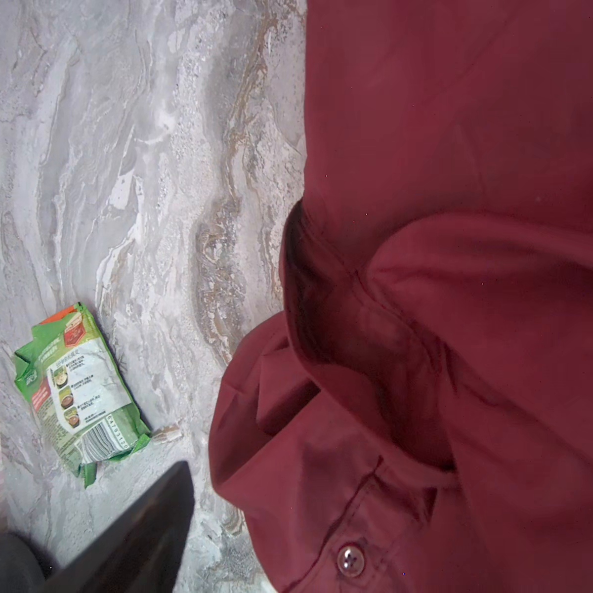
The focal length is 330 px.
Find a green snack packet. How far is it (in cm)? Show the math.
Pixel: (69, 381)
Edge pixels: (39, 324), (113, 459)
Size in the image = sqrt((113 - 39)^2 + (459 - 324)^2) = 154 px
Real size ≈ 13.2 cm
Distance from the camera = focal length * real size / size in the image = 330 * 13.2 / 154 = 28.3 cm
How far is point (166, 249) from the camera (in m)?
0.248
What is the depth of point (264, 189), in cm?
20.3
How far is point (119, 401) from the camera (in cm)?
28.1
